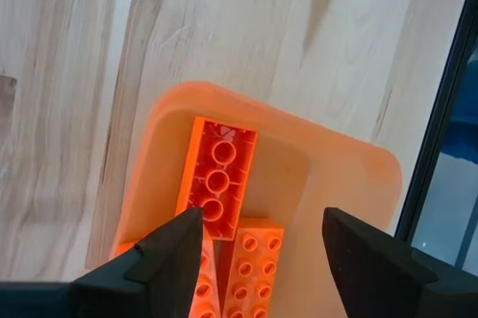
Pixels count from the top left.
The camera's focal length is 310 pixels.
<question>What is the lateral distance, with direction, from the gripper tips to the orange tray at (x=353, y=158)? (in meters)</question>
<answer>Looks like 0.07 m to the right.</answer>
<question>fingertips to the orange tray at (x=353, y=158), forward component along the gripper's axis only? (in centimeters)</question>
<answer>Roughly 12 cm ahead of the tips.</answer>
